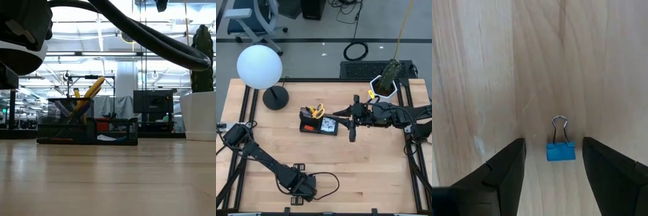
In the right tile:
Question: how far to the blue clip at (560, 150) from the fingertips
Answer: 0.9 centimeters

